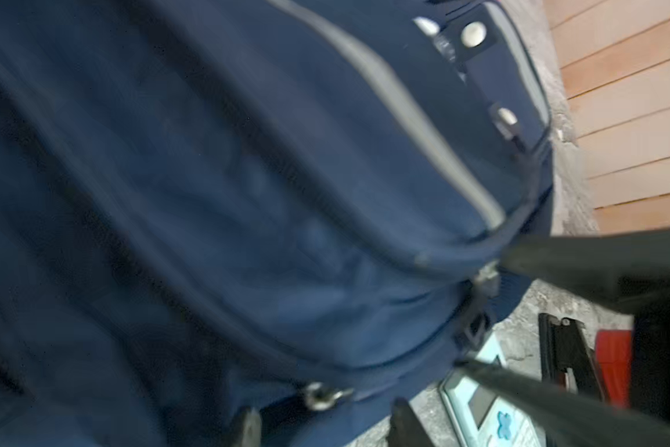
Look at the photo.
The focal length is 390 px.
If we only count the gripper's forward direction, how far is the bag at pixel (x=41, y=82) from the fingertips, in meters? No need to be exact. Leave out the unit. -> 0.04
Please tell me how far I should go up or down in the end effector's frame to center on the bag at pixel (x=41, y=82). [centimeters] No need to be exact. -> up 7
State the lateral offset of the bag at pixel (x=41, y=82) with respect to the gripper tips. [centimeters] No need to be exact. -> left 7
